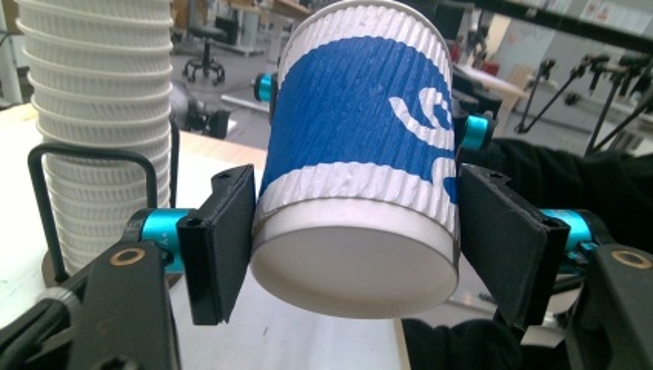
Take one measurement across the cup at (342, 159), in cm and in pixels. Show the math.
Actual span ≈ 5.4 cm
Endpoints: (267, 159), (455, 159)
Span in pixels = 455 − 267 = 188 px
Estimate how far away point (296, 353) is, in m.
0.26
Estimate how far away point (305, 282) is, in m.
0.09
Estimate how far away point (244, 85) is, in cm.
324.0
